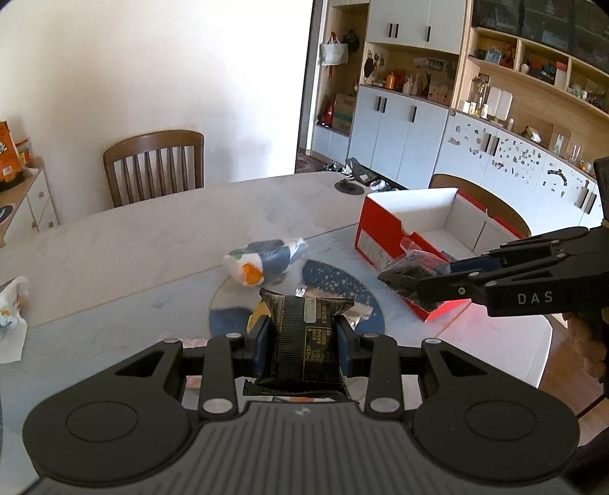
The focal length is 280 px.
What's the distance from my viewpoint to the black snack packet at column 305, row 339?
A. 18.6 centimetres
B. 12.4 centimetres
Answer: B
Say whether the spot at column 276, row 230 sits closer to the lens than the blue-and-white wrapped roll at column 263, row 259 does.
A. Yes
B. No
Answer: B
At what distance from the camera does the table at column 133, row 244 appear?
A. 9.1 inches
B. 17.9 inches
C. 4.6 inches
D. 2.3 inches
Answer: B
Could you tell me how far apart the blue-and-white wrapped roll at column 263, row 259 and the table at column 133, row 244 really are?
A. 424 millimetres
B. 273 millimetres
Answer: B
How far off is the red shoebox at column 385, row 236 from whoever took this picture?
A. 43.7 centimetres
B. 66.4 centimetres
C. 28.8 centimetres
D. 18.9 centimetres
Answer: A
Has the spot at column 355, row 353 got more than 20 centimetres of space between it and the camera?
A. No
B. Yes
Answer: A
